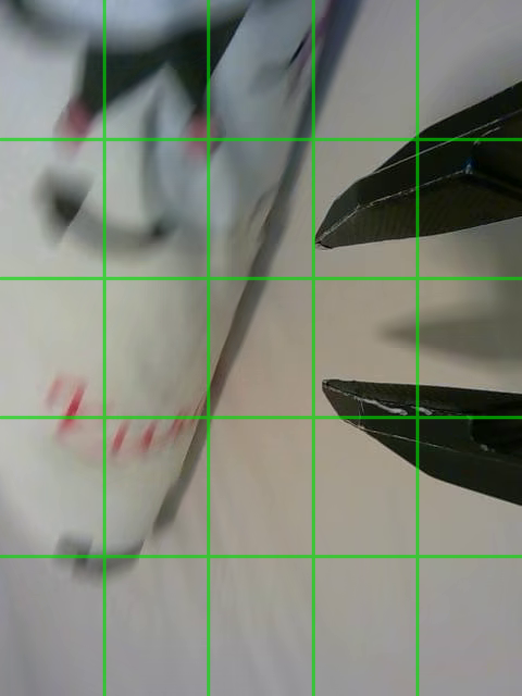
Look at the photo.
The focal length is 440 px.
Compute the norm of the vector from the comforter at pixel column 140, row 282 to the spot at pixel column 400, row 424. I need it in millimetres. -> About 99 mm.
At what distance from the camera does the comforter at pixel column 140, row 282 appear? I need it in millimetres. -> About 144 mm.
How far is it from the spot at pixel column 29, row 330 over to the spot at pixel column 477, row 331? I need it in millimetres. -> About 156 mm.
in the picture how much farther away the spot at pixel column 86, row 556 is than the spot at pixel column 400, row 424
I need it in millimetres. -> About 163 mm.
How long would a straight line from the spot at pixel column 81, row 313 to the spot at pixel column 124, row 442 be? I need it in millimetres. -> About 65 mm.
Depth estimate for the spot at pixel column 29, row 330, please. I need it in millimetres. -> About 163 mm.
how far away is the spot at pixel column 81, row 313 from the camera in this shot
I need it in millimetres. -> About 153 mm.
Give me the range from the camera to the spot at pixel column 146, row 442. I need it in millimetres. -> About 197 mm.
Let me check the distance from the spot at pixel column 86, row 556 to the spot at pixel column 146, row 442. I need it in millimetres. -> About 94 mm.
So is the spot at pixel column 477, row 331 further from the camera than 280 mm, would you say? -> Nope.
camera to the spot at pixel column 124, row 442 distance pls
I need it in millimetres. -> About 191 mm.
